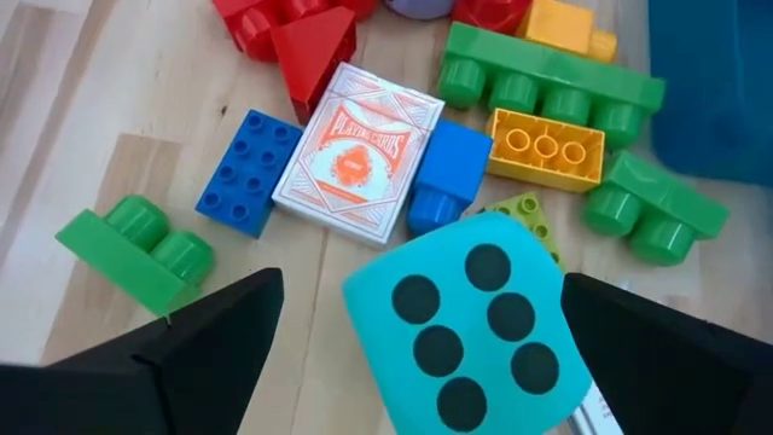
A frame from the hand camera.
If grasping right here misses the long green brick located at 550,86, should the retry be further to the right or left in the camera view? -> right
Suppose a leash fixed at the camera lets a toy go as far as the teal dice located at 466,322 at most. Could the toy get to the white card located at 359,149? -> no
Could the gripper sweep through the whole left half of the photo and hit the long green brick located at 550,86? -> no
To tow the white card located at 359,149 over to the yellow brick located at 547,148, which way should the robot drag it, right or left? -> right
